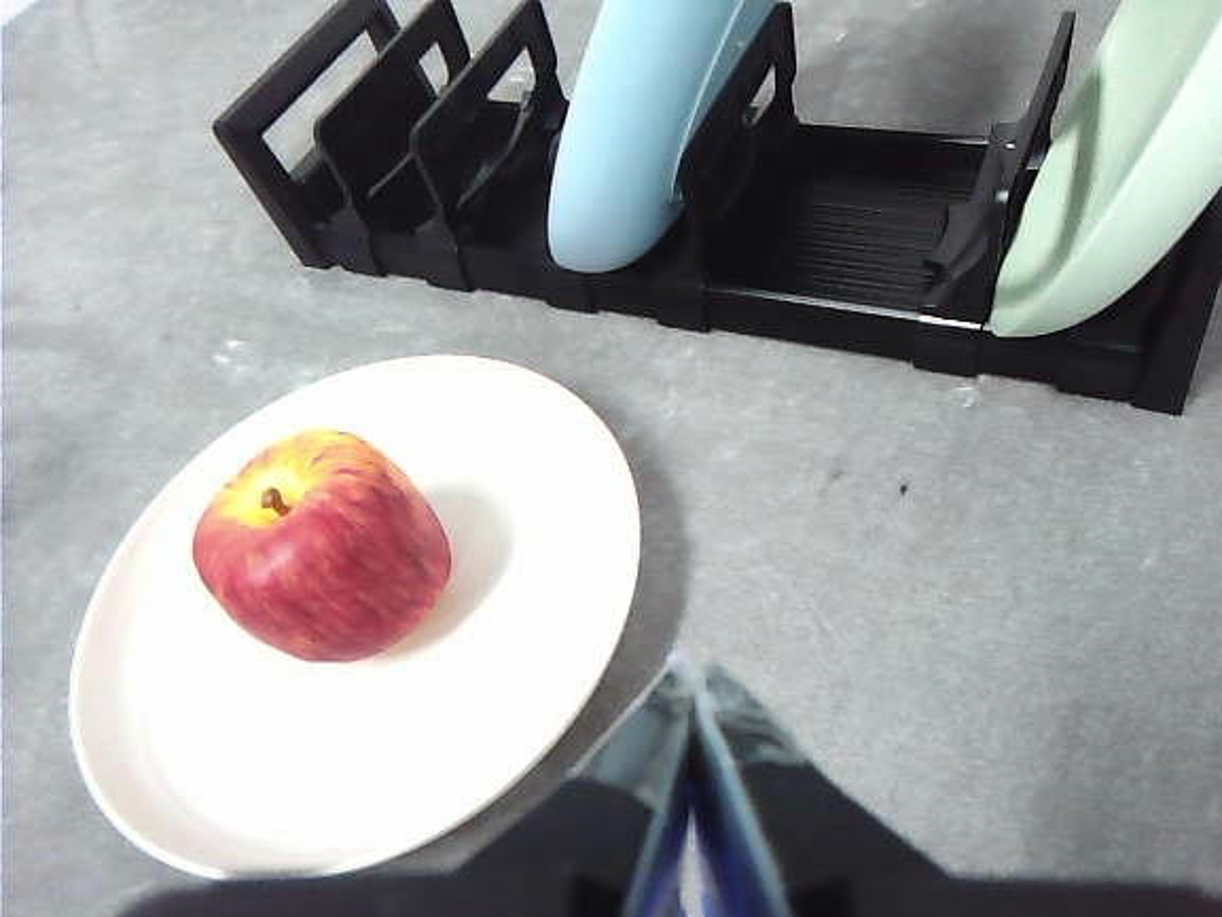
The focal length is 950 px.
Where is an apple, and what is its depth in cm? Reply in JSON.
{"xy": [322, 549], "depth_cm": 28.1}
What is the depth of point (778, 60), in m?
0.391
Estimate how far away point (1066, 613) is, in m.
0.293
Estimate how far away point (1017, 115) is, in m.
0.432
